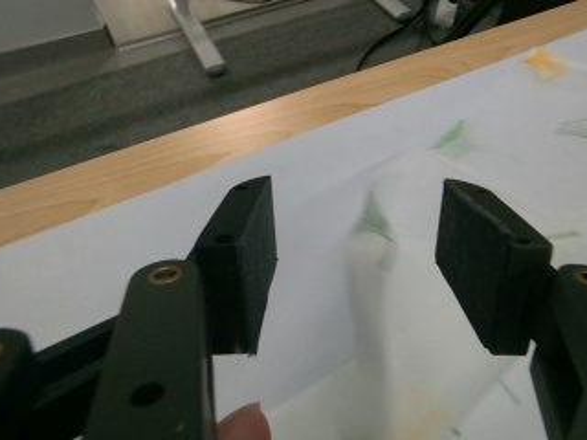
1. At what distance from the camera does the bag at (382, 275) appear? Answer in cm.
21.3
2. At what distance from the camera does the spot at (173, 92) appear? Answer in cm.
135.3
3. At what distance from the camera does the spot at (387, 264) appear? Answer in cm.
21.6
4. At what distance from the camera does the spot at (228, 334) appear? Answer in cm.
8.3
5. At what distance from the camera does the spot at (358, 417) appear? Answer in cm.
17.6
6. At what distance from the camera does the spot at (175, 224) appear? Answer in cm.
23.9
